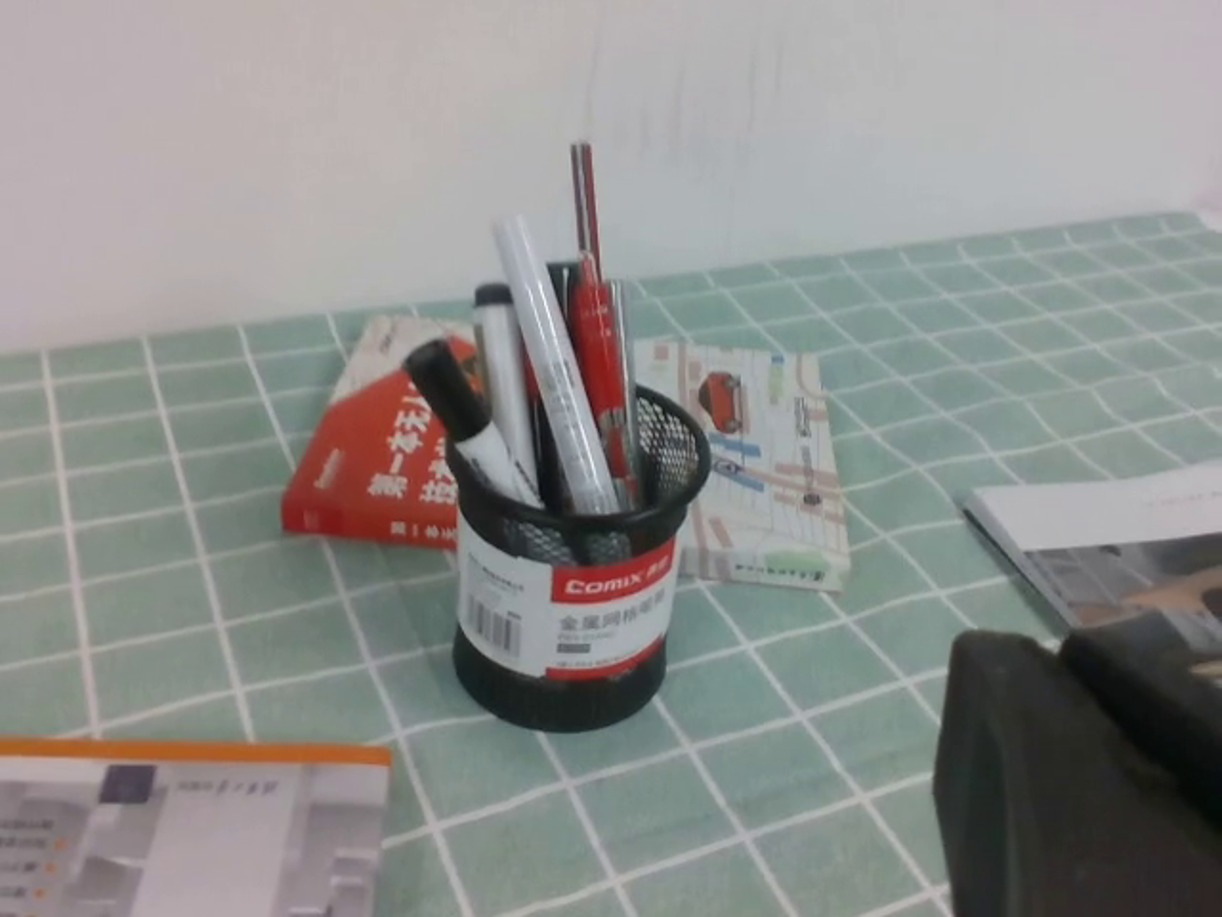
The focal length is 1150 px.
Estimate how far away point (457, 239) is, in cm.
66.6
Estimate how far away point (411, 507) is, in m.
0.499
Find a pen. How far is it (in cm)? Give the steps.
Location: (499, 339)
Edge pixels: (491, 283), (513, 455)
Size in the image = √((513 - 491)² + (455 - 283)²) = 173 px
Actual size ≈ 6.1 cm
Distance from the camera = focal length × actual size / size in the image = 1150 × 6.1 / 173 = 40.5 cm
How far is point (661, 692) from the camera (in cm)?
44.5
